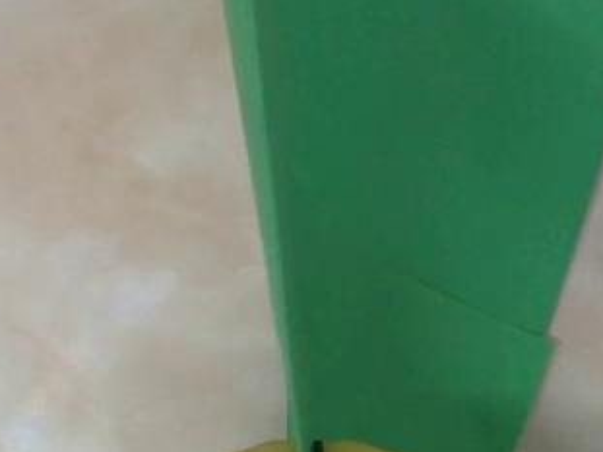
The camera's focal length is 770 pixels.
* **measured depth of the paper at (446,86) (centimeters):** 12.5
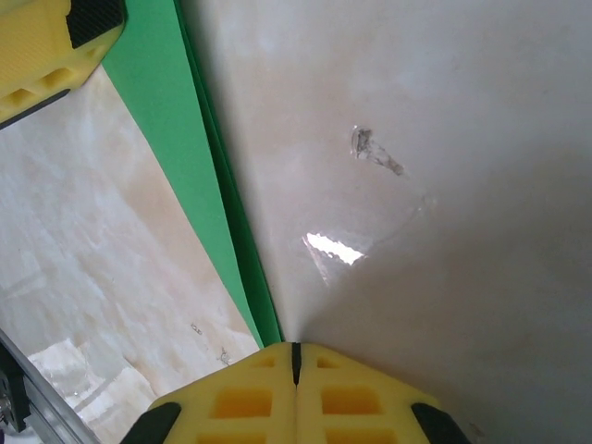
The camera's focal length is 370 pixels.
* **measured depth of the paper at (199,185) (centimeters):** 10.0
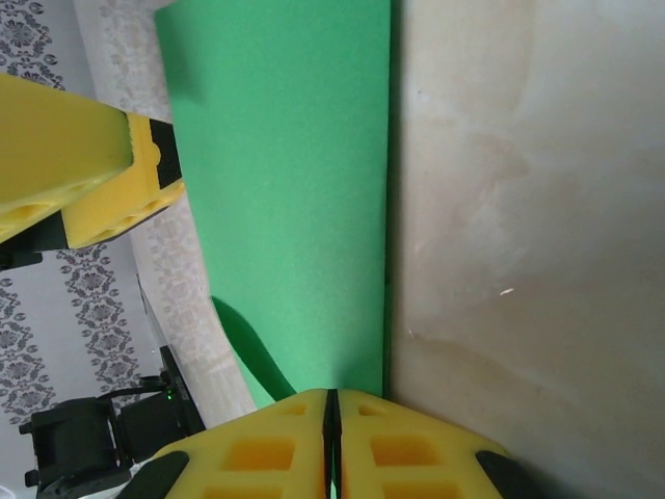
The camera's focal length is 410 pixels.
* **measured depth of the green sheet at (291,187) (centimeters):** 9.2
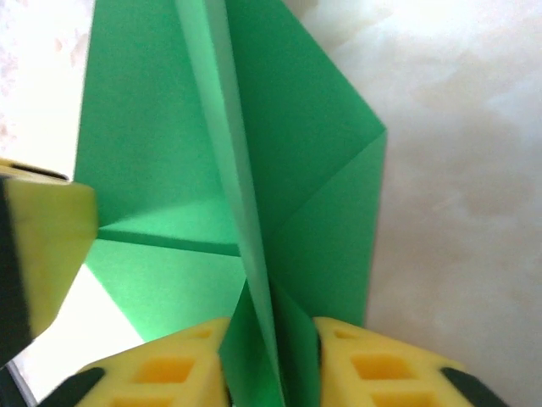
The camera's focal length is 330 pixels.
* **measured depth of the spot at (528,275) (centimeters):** 6.7
